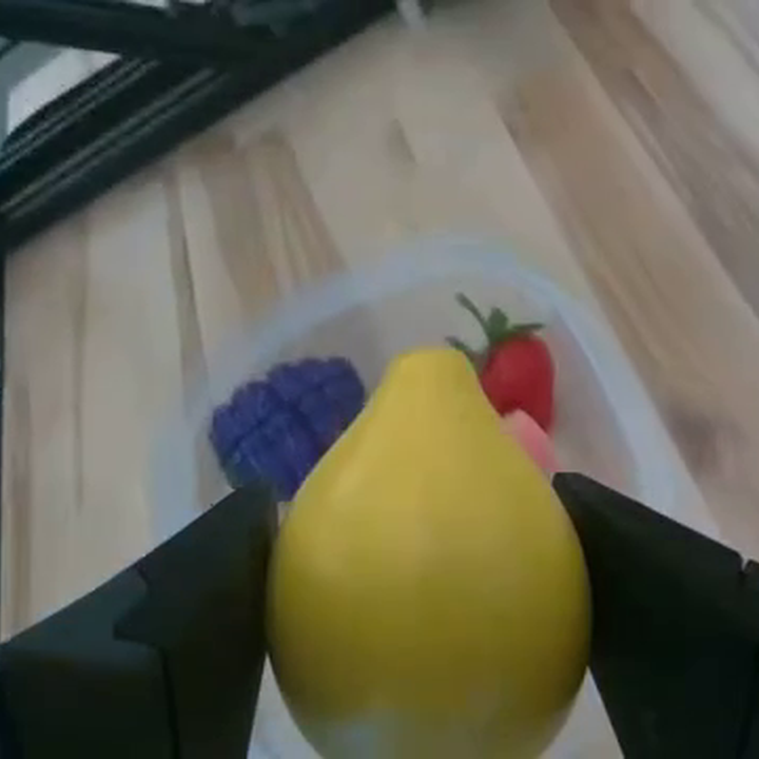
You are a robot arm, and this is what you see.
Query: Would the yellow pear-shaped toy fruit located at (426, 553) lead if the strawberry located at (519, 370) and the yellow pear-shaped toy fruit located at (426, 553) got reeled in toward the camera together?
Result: yes
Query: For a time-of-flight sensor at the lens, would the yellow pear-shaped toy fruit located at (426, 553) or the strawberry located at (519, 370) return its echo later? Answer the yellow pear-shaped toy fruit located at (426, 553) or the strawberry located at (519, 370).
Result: the strawberry
